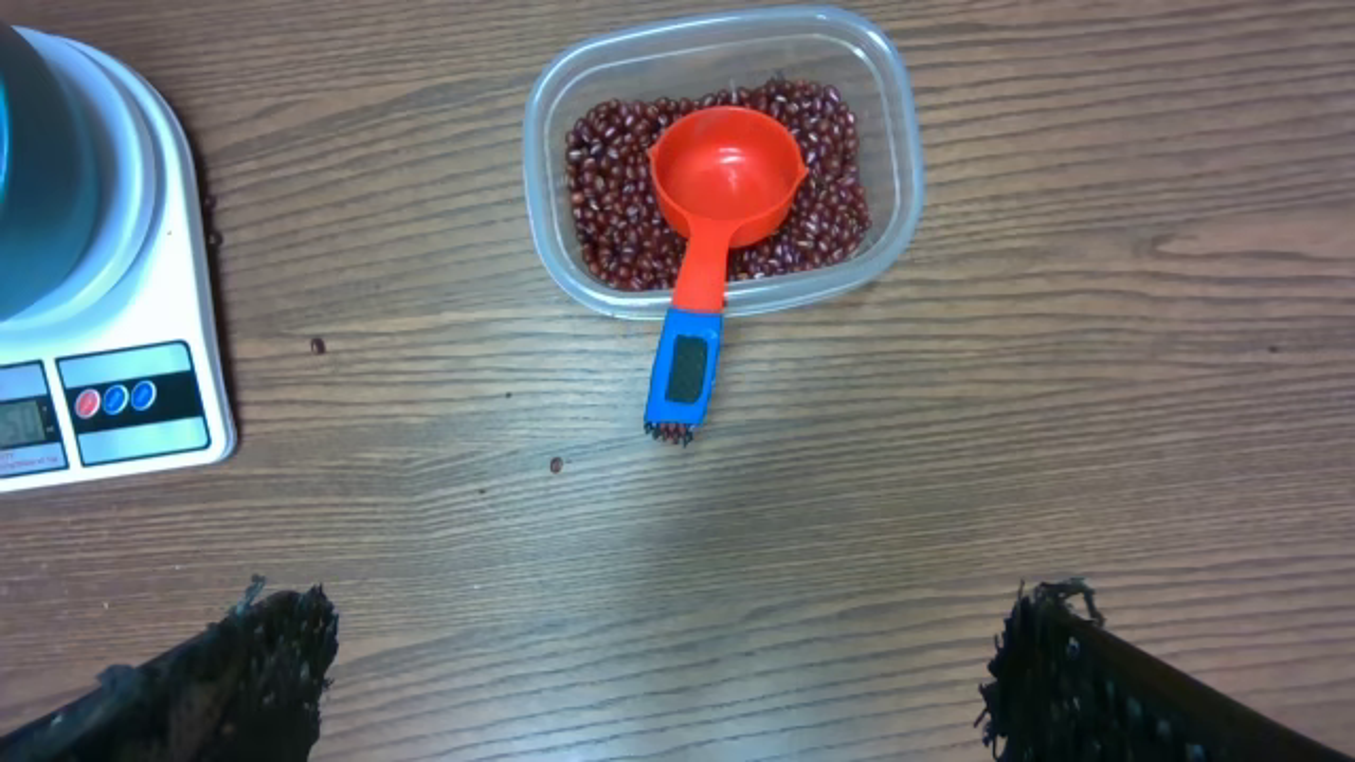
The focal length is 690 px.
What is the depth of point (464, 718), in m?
0.353
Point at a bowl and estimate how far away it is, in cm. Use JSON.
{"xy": [684, 56], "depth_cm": 28.9}
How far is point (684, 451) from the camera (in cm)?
35.1
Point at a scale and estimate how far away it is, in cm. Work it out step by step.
Pixel: (115, 409)
Endpoints: (117, 62), (117, 475)
Size in the image = 475 - 62 = 413 px
Physical size ≈ 20.4 cm
Distance = focal length × physical size / size in the image = 690 × 20.4 / 413 = 34.1 cm
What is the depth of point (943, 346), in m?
0.348
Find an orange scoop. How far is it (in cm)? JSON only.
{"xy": [727, 166], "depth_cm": 31.6}
